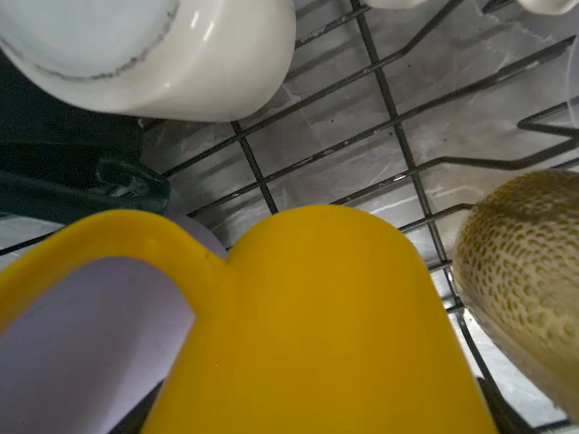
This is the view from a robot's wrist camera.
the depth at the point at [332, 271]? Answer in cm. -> 8
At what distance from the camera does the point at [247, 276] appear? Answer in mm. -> 81
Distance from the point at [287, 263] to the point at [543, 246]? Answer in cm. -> 7
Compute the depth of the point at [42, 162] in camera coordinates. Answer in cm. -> 13
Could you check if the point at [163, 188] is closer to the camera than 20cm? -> Yes.
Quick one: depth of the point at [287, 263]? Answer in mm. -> 81
